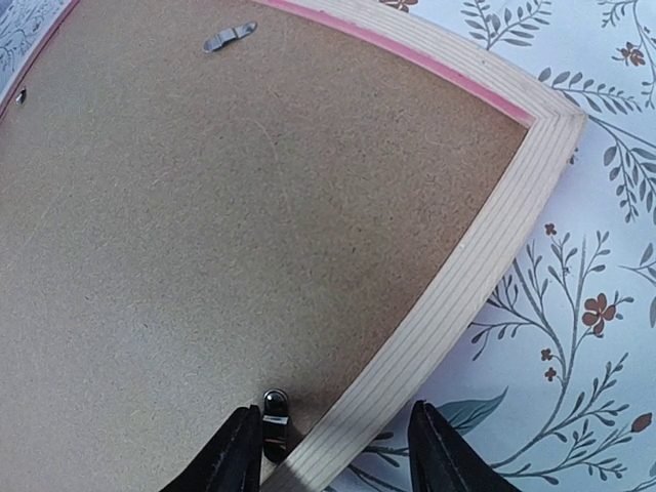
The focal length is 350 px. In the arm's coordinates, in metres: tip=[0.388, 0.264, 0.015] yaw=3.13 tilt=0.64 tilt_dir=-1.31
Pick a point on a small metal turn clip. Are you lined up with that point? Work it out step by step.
Small metal turn clip: pixel (215, 43)
Where the gripper would land, going straight down: (335, 420)
Offset right in the picture ≈ -0.050 m
Offset up in the picture ≈ 0.147 m
Picture right, in the arm's axes = (cos(yaw), sin(yaw)) = (cos(3.13), sin(3.13)) = (-1.000, 0.012)
Picture up, in the arm's axes = (-sin(yaw), cos(yaw)) = (-0.012, -1.000)
Move = offset right × picture right + offset up × picture up = -0.050 × (-1.000, 0.012) + 0.147 × (-0.012, -1.000) = (0.048, -0.148) m
Target = tip + move = (0.388, 0.264) + (0.048, -0.148) = (0.436, 0.116) m
Distance to move = √(0.048² + (-0.148)²) = 0.156 m
Lined up (within 0.02 m)? 0.156 ≥ 0.02, so no
